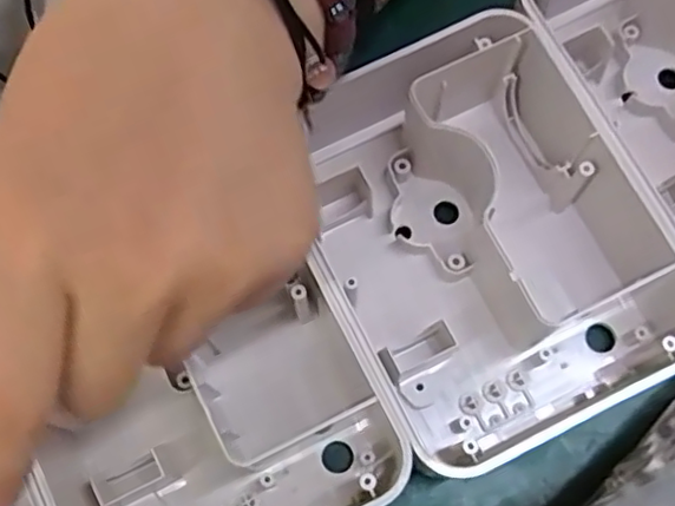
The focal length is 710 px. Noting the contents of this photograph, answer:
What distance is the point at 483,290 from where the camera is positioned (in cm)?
24.6

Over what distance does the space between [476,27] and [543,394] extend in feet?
0.402

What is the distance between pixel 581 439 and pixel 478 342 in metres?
0.047

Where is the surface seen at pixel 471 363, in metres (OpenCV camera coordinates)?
(0.045, 0.038, 0.236)

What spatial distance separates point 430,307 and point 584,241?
6.0 centimetres

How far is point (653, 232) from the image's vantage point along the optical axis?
218 mm

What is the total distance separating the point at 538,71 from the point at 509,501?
0.464 feet

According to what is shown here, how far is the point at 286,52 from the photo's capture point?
7.08 inches

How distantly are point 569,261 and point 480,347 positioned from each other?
0.046 metres

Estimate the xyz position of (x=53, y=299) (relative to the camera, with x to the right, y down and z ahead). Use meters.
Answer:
(-0.057, 0.010, 0.143)

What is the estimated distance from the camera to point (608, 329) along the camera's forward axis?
242mm

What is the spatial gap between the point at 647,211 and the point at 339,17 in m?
0.108

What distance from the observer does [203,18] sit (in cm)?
16.6

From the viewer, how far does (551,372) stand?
239 millimetres

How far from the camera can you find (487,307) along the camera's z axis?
244 mm

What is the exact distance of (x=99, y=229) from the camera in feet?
0.463

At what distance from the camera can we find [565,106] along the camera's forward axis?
0.235 m

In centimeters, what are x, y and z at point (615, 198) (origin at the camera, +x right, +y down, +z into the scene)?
(8.8, -1.5, 22.9)
